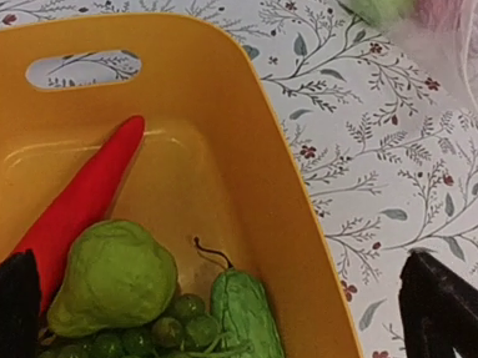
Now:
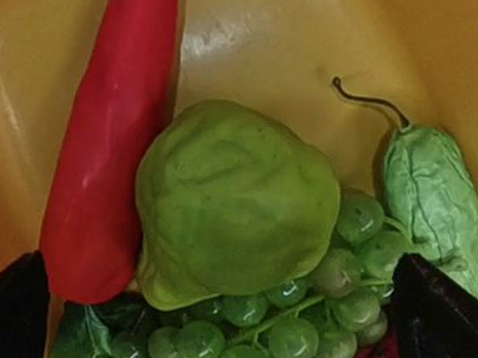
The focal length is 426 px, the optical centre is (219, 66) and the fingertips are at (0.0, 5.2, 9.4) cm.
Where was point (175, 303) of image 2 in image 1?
[68, 332]
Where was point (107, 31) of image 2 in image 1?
[81, 175]
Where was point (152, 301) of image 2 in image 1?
[55, 326]
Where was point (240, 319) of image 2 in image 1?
[103, 352]
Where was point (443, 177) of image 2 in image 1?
[244, 294]
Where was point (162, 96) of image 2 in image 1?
[98, 217]
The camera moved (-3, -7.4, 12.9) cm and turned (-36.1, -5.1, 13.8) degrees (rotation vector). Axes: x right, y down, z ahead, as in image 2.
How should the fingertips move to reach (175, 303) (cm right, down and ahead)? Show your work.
In image 1: (68, 332)
Lens distortion: too large to triangulate
Estimated depth ≈ 14.0 cm
Right of the camera ≈ -1.6 cm
Down from the camera ≈ 8.7 cm
From the fingertips = (right, down, depth) - fingertips = (-1.6, 8.7, 14.0) - (0.0, 5.2, 9.4) = (-1.6, 3.5, 4.6) cm
Between the fingers? no
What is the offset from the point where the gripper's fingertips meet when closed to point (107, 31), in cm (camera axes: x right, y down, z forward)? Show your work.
In image 1: (81, 175)
Lens distortion: too large to triangulate
Estimated depth ≈ 15.3 cm
Right of the camera = (x - centre x) * depth / focal length = (107 - 219) * 15.3 / 426 = -4.0 cm
Down from the camera = (y - centre y) * depth / focal length = (31 - 66) * 15.3 / 426 = -1.3 cm
From the fingertips = (right, down, depth) - fingertips = (-4.0, -1.3, 15.3) - (0.0, 5.2, 9.4) = (-4.0, -6.5, 5.9) cm
Between the fingers? no
